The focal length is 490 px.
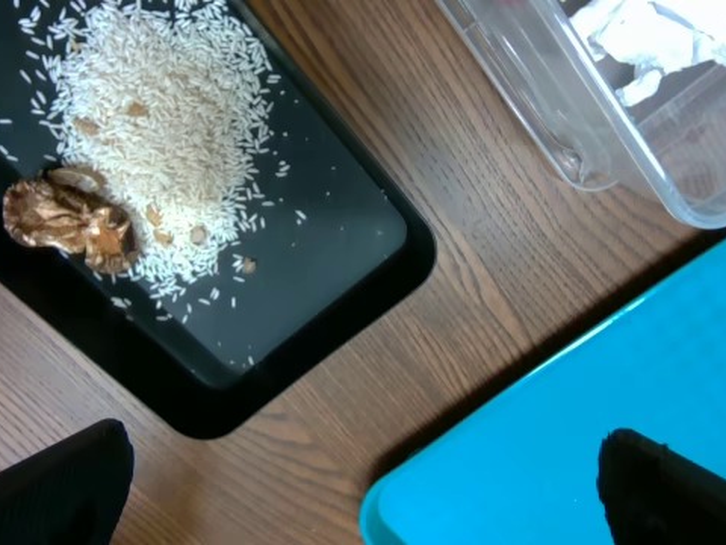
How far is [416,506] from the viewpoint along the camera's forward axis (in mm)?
358

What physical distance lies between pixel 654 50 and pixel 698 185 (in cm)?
9.9

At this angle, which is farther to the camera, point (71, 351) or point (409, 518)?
point (409, 518)

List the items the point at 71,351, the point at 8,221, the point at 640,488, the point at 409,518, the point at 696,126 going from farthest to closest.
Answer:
the point at 409,518 → the point at 71,351 → the point at 696,126 → the point at 8,221 → the point at 640,488

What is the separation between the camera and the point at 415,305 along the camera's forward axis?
1.011 feet

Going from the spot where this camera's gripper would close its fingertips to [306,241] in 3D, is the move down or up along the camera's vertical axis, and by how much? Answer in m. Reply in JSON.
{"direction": "up", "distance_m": 0.052}

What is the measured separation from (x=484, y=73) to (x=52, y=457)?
0.850 ft

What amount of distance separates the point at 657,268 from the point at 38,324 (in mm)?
388

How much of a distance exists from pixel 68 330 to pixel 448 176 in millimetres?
233

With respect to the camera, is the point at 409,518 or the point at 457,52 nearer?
the point at 457,52

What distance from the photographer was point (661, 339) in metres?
0.321

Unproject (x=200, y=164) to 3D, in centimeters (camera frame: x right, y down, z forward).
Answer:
(-8.9, -5.9, 27.0)

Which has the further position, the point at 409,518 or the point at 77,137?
the point at 409,518

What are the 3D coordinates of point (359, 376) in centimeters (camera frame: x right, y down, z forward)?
(-0.2, 6.8, 32.3)

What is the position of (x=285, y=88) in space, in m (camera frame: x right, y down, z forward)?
(-0.041, -0.097, 0.261)

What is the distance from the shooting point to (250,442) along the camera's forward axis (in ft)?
1.110

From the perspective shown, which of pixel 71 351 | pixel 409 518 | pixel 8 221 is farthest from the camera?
pixel 409 518

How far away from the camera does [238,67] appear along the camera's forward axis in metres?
0.256

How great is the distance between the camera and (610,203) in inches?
11.47

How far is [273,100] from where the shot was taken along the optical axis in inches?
10.34

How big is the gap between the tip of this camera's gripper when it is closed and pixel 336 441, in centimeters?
26.0

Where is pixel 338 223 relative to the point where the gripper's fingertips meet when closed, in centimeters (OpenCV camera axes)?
(-1.5, -6.3, 19.2)

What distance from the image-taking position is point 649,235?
29.9cm

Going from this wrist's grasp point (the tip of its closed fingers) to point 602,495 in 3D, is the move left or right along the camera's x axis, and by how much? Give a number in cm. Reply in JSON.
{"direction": "right", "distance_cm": 4.7}

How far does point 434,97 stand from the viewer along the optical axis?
0.268 m

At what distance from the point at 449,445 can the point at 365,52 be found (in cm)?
25.8

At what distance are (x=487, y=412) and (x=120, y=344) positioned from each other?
0.240m
